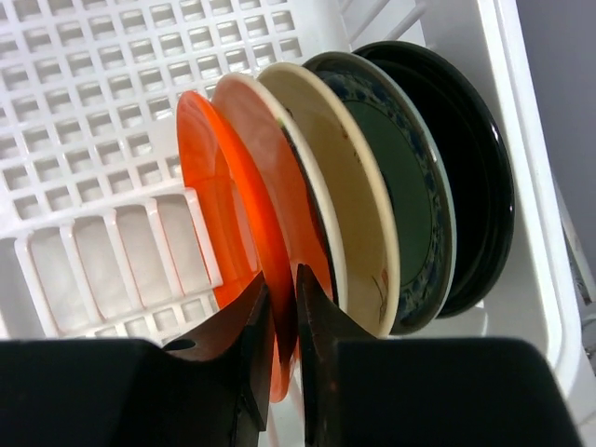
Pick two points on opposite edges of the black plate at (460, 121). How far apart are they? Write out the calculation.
Actual size ≈ 11.2 cm
Edge pixels: (412, 44), (490, 288)
Size in the image = √((490 − 412)² + (288 − 44)²) = 256 px
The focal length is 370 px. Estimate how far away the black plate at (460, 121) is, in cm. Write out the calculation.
Distance from the camera = focal length × actual size ÷ size in the image = 370 × 11.2 ÷ 256 = 16.2 cm
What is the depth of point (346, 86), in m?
0.16
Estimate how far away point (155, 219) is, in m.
0.26
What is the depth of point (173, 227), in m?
0.26
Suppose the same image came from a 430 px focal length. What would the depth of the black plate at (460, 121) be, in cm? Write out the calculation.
Distance from the camera = focal length × actual size ÷ size in the image = 430 × 11.2 ÷ 256 = 18.8 cm
